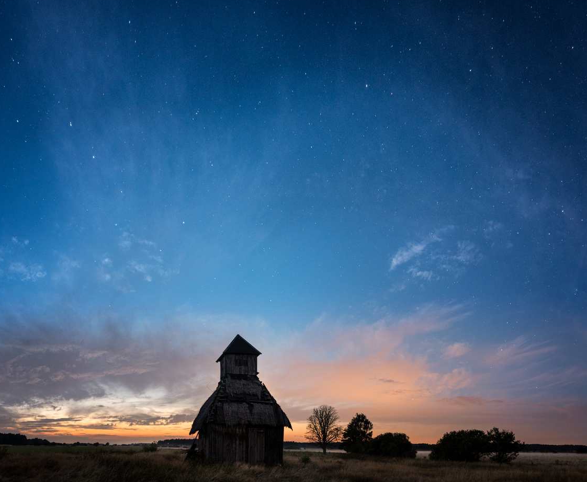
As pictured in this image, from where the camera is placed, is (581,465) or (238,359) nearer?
(581,465)

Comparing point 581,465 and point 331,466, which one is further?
point 331,466

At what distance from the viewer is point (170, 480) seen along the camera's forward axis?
13375 mm

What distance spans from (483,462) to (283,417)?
20428 mm

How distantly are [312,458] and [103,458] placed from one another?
88.7 ft

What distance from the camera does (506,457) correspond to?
3329cm

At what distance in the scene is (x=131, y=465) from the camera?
15.2 meters

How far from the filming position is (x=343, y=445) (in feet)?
166

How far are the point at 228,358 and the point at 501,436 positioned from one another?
27.6m

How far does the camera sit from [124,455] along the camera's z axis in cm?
2084

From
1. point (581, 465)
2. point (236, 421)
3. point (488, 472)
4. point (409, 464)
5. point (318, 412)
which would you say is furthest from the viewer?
point (318, 412)

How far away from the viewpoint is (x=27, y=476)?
11815mm

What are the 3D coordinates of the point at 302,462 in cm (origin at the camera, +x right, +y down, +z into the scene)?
(72, 1870, 2875)

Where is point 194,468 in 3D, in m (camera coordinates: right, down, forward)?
(-5.04, 11.86, 17.72)

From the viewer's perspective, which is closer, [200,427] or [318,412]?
[200,427]

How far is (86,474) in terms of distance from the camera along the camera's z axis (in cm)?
1302

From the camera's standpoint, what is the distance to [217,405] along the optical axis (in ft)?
82.5

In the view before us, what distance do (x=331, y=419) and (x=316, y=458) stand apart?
1589 cm

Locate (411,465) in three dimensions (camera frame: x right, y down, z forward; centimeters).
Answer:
(987, 1930, 2942)

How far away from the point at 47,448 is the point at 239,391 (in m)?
12.3

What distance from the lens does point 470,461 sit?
34.2 meters

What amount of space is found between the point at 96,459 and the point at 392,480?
13879 millimetres

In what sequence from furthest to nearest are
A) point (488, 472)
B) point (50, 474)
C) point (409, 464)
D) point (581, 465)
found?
1. point (409, 464)
2. point (488, 472)
3. point (581, 465)
4. point (50, 474)
